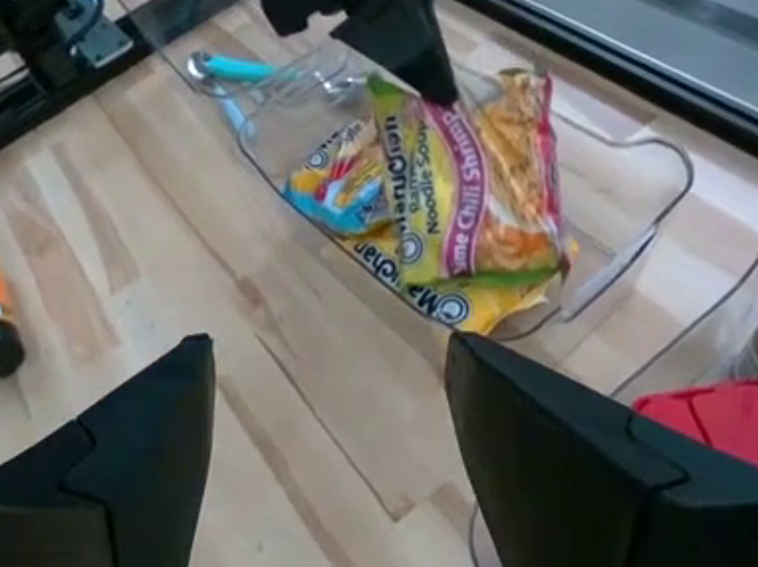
In the wrist camera image, does the packet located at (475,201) need to be moved right or left to be at the red lid?
right
The red lid won't move. To reach it, does the packet go up or down in the image?
down
